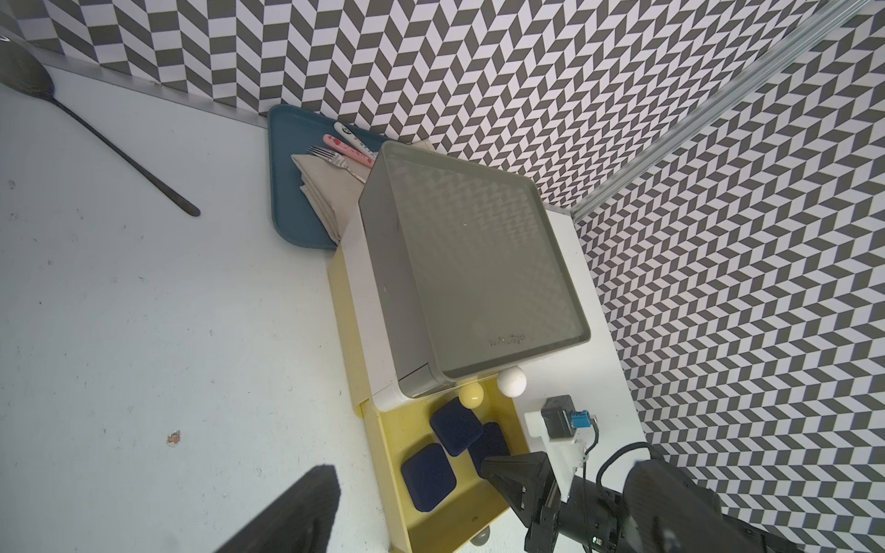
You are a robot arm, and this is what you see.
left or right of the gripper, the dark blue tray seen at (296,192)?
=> left
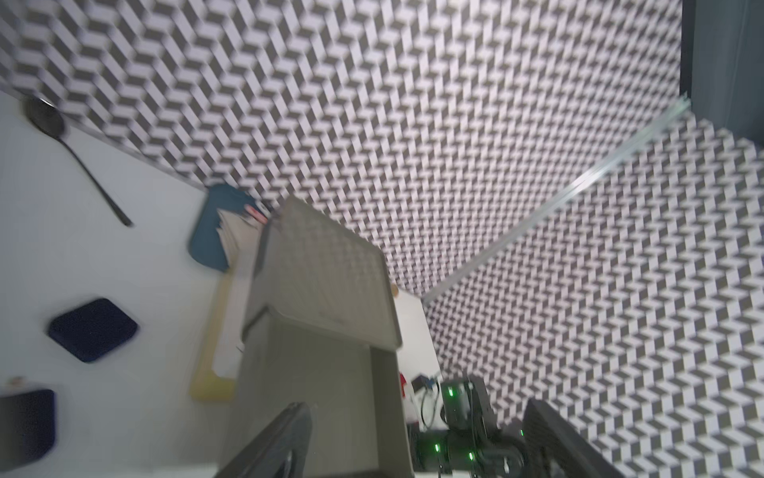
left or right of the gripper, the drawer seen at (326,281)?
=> left
